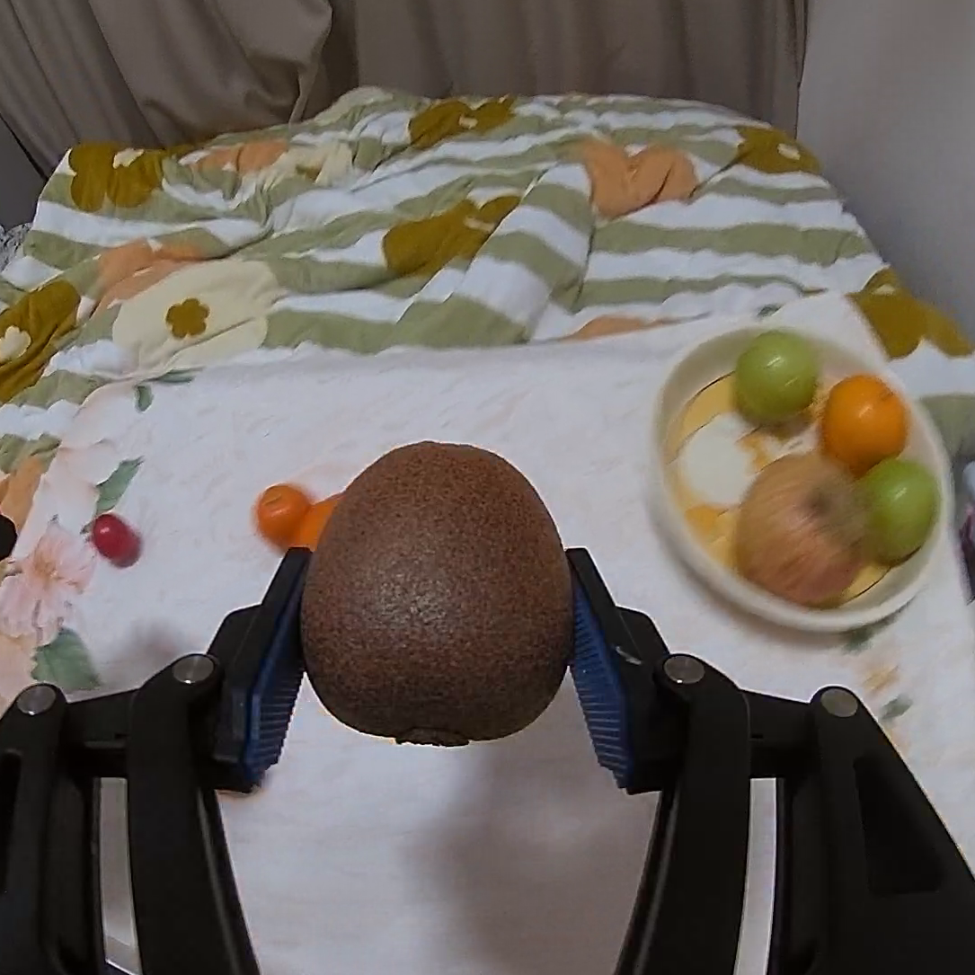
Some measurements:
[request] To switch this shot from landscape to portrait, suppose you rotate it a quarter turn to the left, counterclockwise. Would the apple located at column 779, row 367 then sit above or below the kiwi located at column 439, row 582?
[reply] above
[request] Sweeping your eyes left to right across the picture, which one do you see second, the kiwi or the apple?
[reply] the apple
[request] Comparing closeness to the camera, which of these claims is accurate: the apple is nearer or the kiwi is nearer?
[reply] the kiwi is nearer
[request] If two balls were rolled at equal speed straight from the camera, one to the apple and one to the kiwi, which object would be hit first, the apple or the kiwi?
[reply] the kiwi
